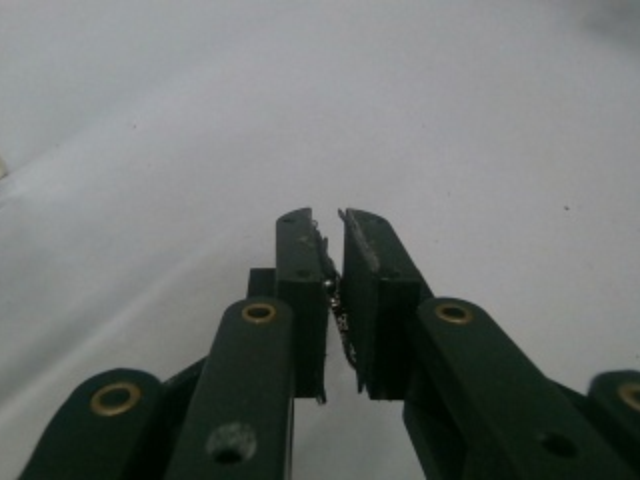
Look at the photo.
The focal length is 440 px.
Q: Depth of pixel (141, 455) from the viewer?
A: around 2.0 inches
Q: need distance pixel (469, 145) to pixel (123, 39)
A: around 6.4 inches
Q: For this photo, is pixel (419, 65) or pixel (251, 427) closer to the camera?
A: pixel (251, 427)
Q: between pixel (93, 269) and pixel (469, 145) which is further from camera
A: pixel (469, 145)
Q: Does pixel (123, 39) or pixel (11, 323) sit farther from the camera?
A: pixel (123, 39)
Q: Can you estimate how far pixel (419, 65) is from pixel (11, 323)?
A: around 7.8 inches
